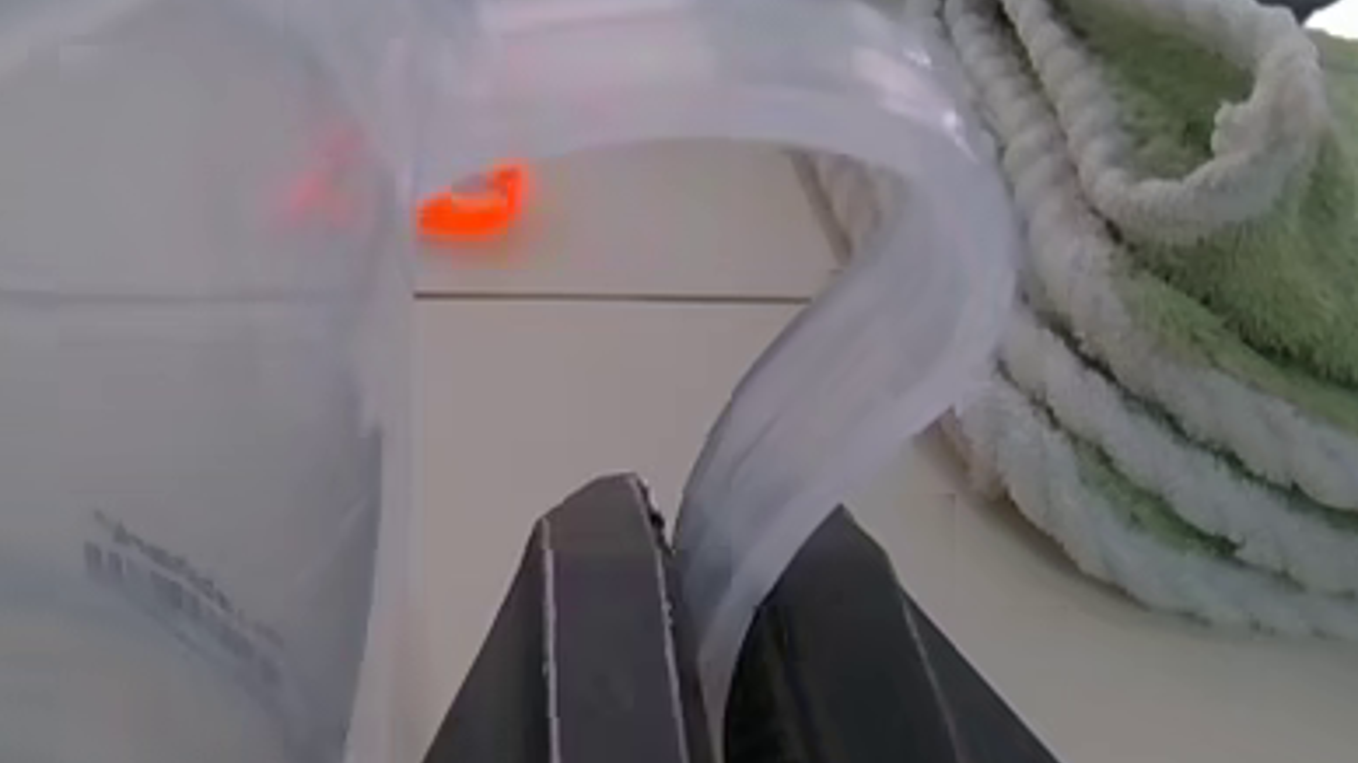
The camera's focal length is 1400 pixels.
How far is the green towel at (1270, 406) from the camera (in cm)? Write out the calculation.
True size ≈ 9.0 cm
Edges: (1270, 8), (1270, 624)
Apparent size = 624 − 8 = 616 px
Distance from the camera = focal length × true size / apparent size = 1400 × 9.0 / 616 = 20.5 cm
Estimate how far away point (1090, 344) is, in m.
0.204
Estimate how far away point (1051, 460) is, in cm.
19.9
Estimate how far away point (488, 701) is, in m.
0.068
